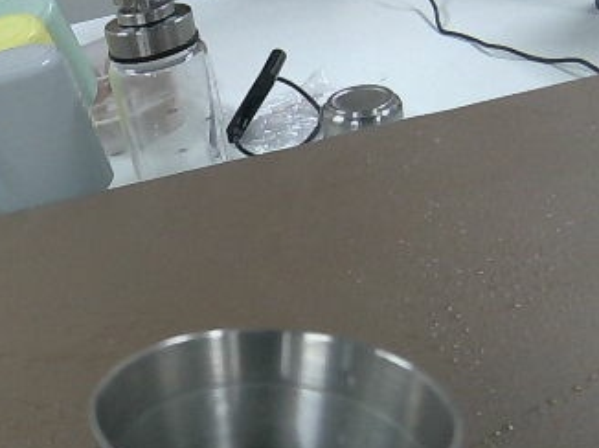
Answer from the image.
Question: the camera and point (294, 210) more than 90cm apart? Reply YES or NO.
Answer: NO.

Question: i need the depth for point (173, 197)
Give it in centimeters. No need to be exact.
Answer: 42cm.

Question: i need the depth for point (283, 349)
Give it in centimeters. No need to be exact.
Answer: 21cm.

Question: Depth check: is point (335, 344) in front of point (311, 109) from the camera's point of view? Reply YES or NO.
Answer: YES.

Question: Estimate the depth separation of point (552, 8) relative to point (425, 118). Give it in centimeters. No need to be exact.
Answer: 40cm.

Question: Measure point (335, 344) to point (173, 197), straight line. Give it in centimeters. No need to be exact.
Answer: 22cm.

